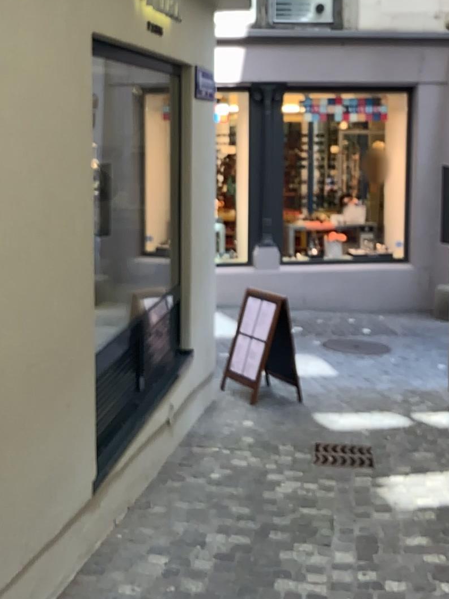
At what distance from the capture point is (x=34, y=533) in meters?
3.36

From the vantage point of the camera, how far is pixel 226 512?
15.1 ft

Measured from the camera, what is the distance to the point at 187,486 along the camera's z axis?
4935 millimetres

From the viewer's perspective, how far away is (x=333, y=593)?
3.74m

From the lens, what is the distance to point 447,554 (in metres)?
4.11

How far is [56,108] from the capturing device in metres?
3.26

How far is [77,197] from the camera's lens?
11.2ft

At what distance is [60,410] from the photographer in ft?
11.7
